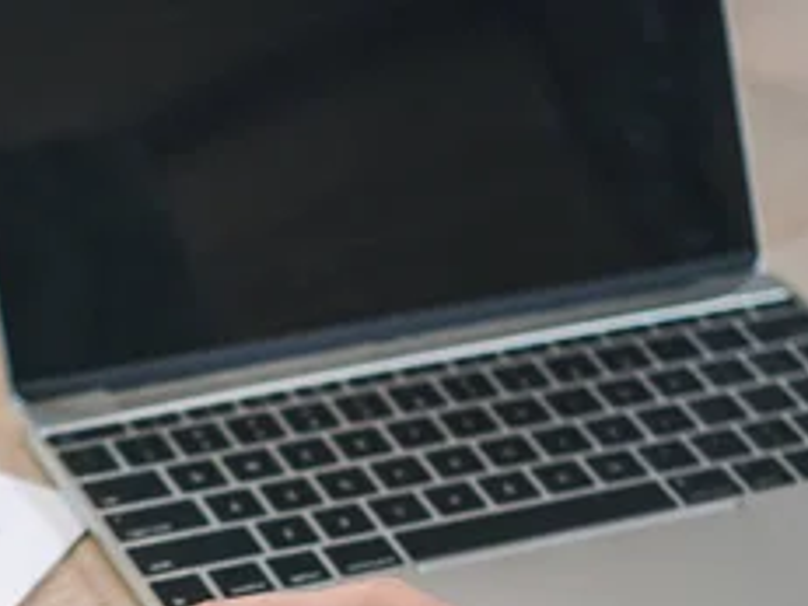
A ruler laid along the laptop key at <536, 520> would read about 3 inches.
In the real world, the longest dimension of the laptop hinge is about 10 inches.
